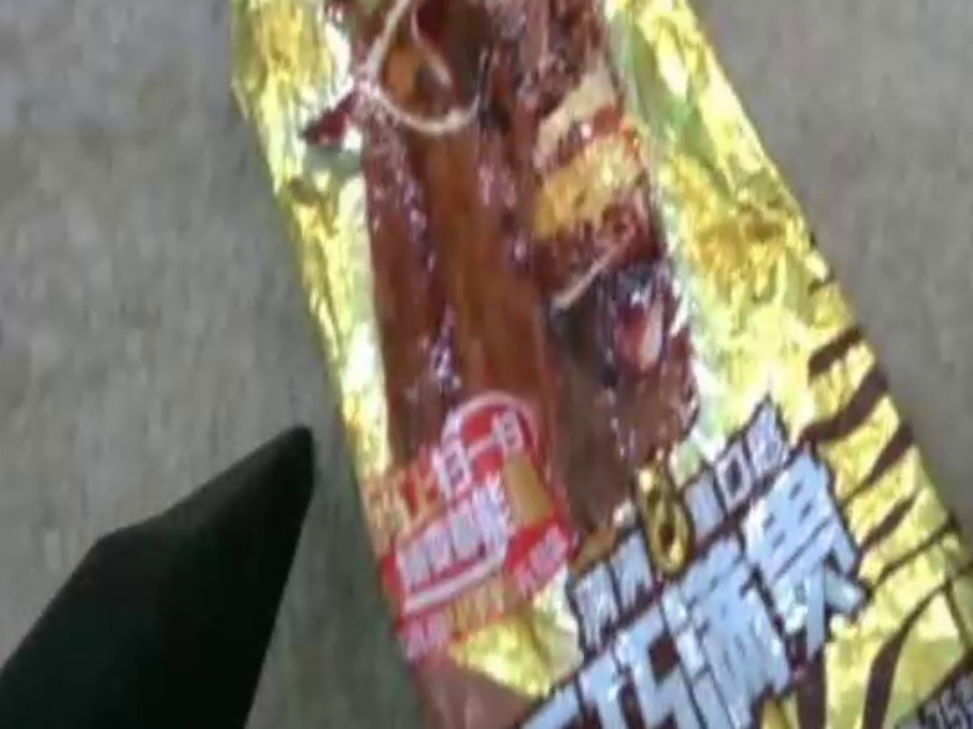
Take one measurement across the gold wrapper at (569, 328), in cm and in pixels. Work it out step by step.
Physical span ≈ 6.8 cm
Opposite edges: (345, 416), (811, 234)
Span in pixels = √((811 - 345)² + (416 - 234)²) = 500 px
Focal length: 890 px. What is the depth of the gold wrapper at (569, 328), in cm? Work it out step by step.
Depth = focal length · physical span / span in pixels = 890 · 6.8 / 500 = 12.1 cm
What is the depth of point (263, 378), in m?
0.13
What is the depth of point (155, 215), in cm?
14.0
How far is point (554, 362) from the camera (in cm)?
12.2
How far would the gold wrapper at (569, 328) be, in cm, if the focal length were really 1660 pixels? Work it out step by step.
Depth = focal length · physical span / span in pixels = 1660 · 6.8 / 500 = 22.6 cm
